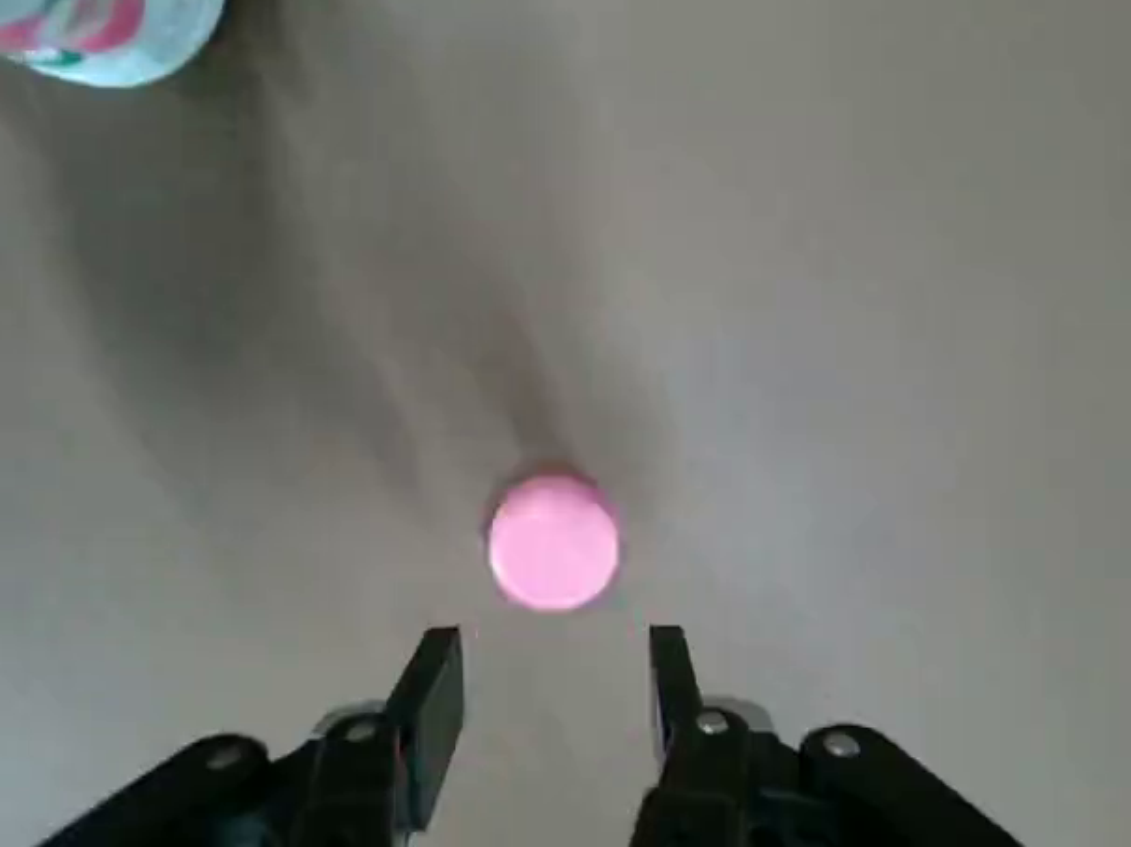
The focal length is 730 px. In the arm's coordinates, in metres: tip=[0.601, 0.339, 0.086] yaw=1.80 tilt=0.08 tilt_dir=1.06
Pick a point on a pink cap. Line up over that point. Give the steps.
Pink cap: pixel (553, 528)
Going straight down, the gripper lands at: (559, 564)
Offset right in the picture ~ -0.002 m
Offset up in the picture ~ 0.010 m
Picture right, in the arm's axes = (cos(yaw), sin(yaw)) = (cos(1.80), sin(1.80)) = (-0.227, 0.974)
Picture up, in the arm's axes = (-sin(yaw), cos(yaw)) = (-0.974, -0.227)
Move = offset right * picture right + offset up * picture up = -0.002 * (-0.227, 0.974) + 0.010 * (-0.974, -0.227) = (-0.009, -0.004) m
Goal = tip + move = (0.601, 0.339) + (-0.009, -0.004) = (0.592, 0.335) m
Distance to move = sqrt((-0.009)**2 + (-0.004)**2) = 0.010 m
Lined up before the move (within 0.02 m)? 0.010 < 0.02, so yes
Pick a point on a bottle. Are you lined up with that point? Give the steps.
Bottle: pixel (94, 17)
Going straight down, the gripper lands at: (559, 564)
Offset right in the picture ~ -0.101 m
Offset up in the picture ~ 0.138 m
Picture right, in the arm's axes = (cos(yaw), sin(yaw)) = (cos(1.80), sin(1.80)) = (-0.227, 0.974)
Picture up, in the arm's axes = (-sin(yaw), cos(yaw)) = (-0.974, -0.227)
Move = offset right * picture right + offset up * picture up = -0.101 * (-0.227, 0.974) + 0.138 * (-0.974, -0.227) = (-0.111, -0.130) m
Goal = tip + move = (0.601, 0.339) + (-0.111, -0.130) = (0.490, 0.209) m
Distance to move = sqrt((-0.111)**2 + (-0.130)**2) = 0.171 m
Lined up (within 0.02 m)? 0.171 >= 0.02, so no
